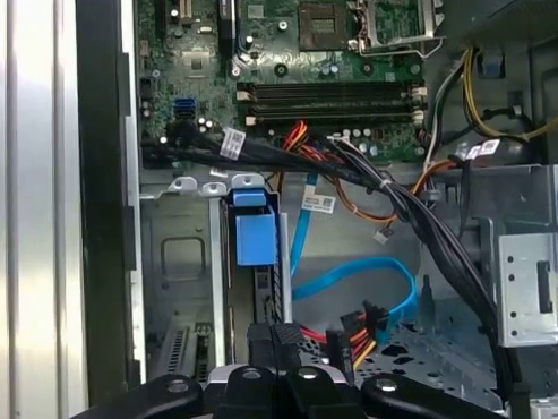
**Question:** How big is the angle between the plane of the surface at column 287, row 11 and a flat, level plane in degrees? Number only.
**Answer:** 1

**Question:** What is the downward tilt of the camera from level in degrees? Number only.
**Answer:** 82

